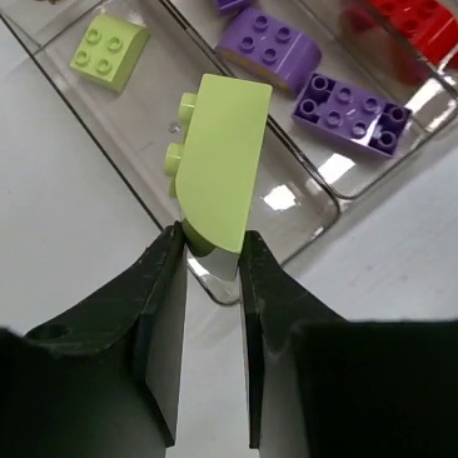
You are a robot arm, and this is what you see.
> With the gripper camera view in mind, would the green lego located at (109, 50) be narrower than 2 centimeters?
Nope
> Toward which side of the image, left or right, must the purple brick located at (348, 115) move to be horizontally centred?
left
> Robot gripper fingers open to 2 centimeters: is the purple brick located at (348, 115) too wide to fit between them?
Yep
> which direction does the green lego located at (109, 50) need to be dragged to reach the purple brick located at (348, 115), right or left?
right
